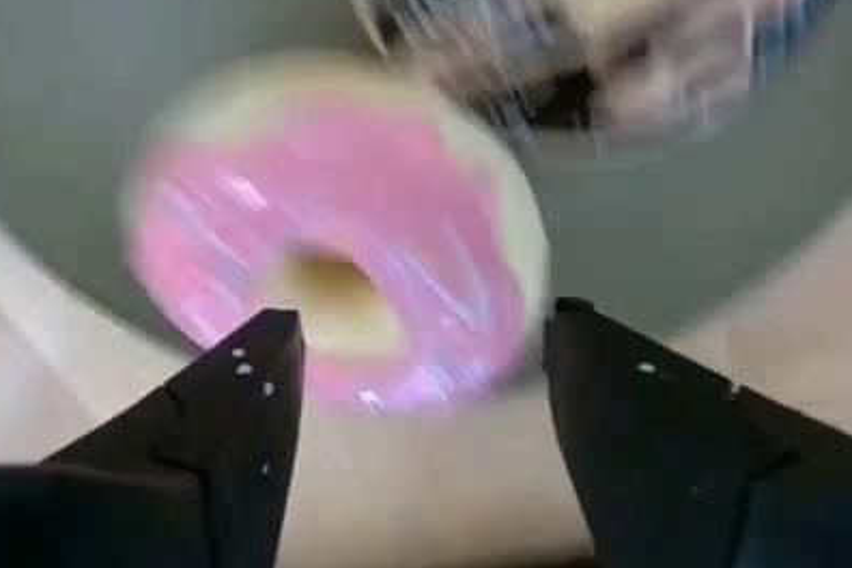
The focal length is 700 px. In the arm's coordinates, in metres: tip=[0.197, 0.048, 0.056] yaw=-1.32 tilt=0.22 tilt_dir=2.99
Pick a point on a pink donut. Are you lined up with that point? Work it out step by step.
Pink donut: at (334, 235)
Spot straight below the gripper: (426, 249)
Gap right in the picture ≈ -0.017 m
Gap up in the picture ≈ 0.002 m
Picture right, in the arm's axes = (cos(yaw), sin(yaw)) = (cos(-1.32), sin(-1.32)) = (0.248, -0.969)
Picture up, in the arm's axes = (-sin(yaw), cos(yaw)) = (0.969, 0.248)
Move = gap right * picture right + gap up * picture up = -0.017 * (0.248, -0.969) + 0.002 * (0.969, 0.248) = (-0.002, 0.017) m
Goal = tip + move = (0.197, 0.048) + (-0.002, 0.017) = (0.195, 0.065) m
Distance to move = sqrt((-0.002)^2 + 0.017^2) = 0.017 m
Lined up (within 0.02 m)? 0.017 < 0.02, so yes
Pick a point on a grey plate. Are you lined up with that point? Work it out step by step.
Grey plate: at (52, 9)
Spot straight below the gripper: (426, 249)
Gap right in the picture ≈ -0.076 m
Gap up in the picture ≈ 0.034 m
Picture right, in the arm's axes = (cos(yaw), sin(yaw)) = (cos(-1.32), sin(-1.32)) = (0.248, -0.969)
Picture up, in the arm's axes = (-sin(yaw), cos(yaw)) = (0.969, 0.248)
Move = gap right * picture right + gap up * picture up = -0.076 * (0.248, -0.969) + 0.034 * (0.969, 0.248) = (0.014, 0.082) m
Goal = tip + move = (0.197, 0.048) + (0.014, 0.082) = (0.211, 0.130) m
Distance to move = sqrt(0.014^2 + 0.082^2) = 0.083 m
Lined up (within 0.02 m)? 0.083 >= 0.02, so no
